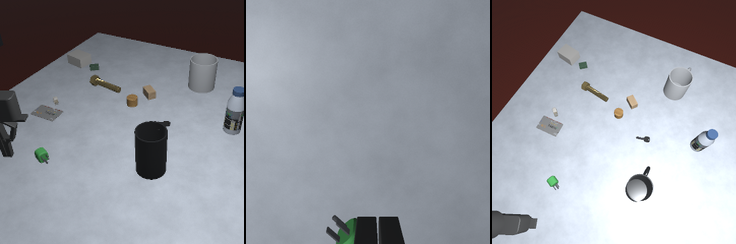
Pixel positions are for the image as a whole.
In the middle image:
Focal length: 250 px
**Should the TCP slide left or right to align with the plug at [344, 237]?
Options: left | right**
left

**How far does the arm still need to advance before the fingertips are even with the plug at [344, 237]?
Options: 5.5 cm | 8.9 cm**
8.9 cm

